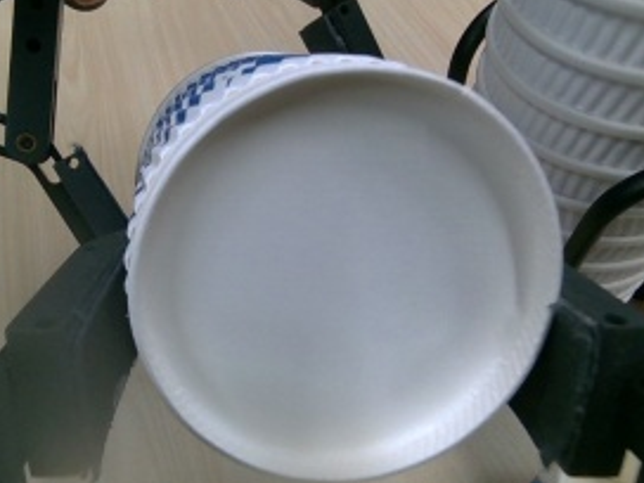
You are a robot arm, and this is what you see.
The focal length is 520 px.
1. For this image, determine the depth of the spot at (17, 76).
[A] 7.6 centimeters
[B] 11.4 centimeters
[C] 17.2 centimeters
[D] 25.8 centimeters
[B]
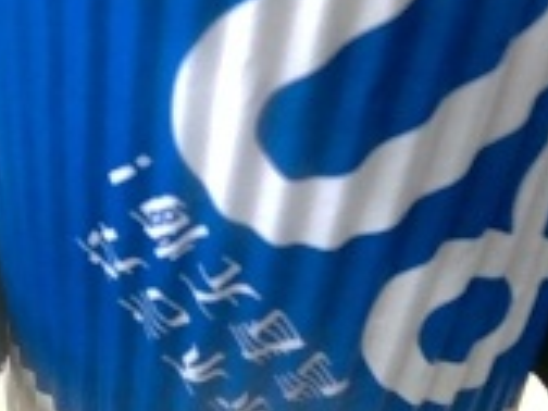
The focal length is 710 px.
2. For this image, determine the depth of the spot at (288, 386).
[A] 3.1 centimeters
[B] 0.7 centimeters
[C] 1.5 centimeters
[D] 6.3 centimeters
[D]
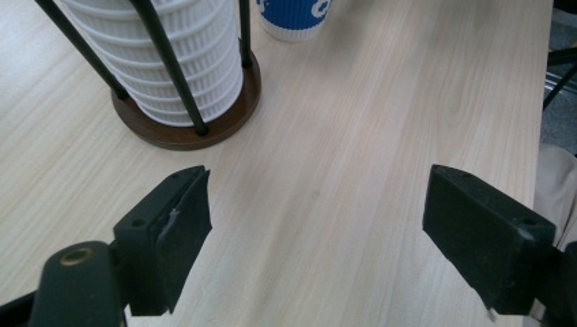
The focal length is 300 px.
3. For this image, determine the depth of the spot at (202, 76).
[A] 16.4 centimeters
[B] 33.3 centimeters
[A]
